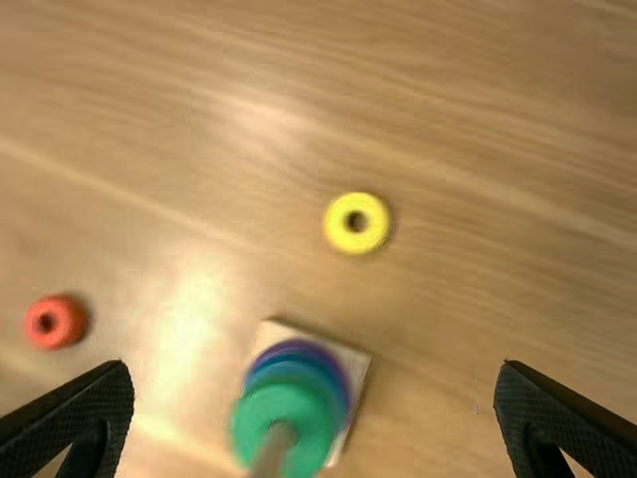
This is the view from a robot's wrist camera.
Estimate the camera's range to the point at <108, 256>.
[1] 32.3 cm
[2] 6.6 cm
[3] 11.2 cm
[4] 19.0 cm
1
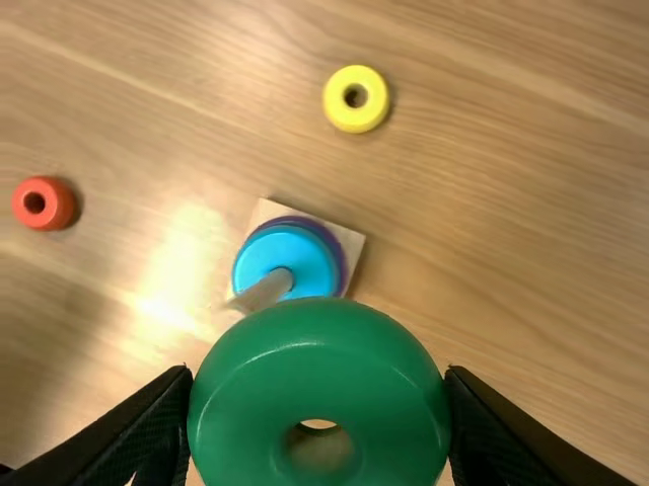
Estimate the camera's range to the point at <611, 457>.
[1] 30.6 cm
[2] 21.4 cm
1
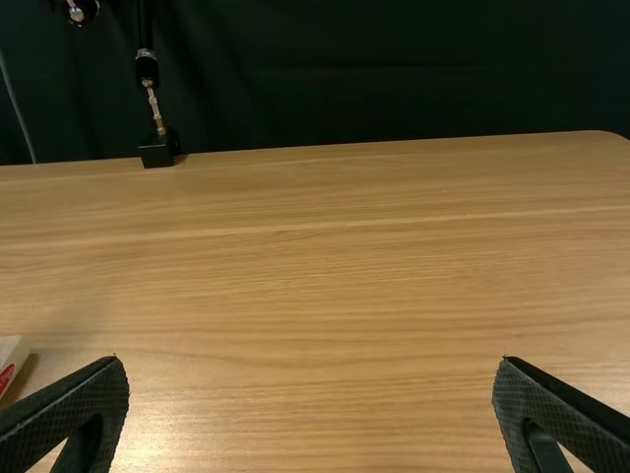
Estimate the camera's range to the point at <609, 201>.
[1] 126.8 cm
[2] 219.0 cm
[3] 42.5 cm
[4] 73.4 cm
3
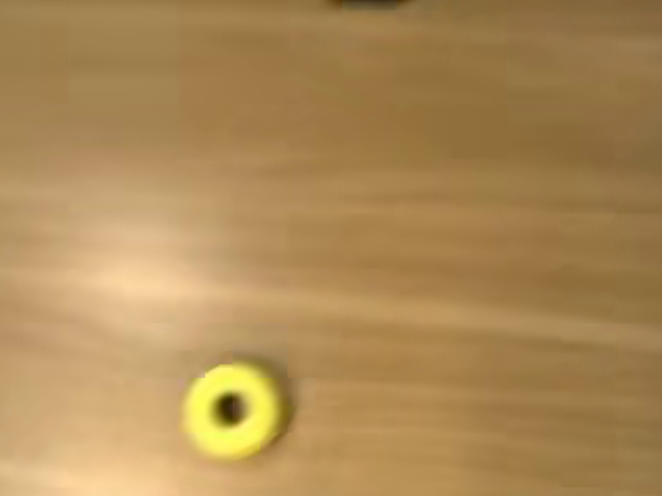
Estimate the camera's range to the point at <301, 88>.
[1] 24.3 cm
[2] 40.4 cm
2
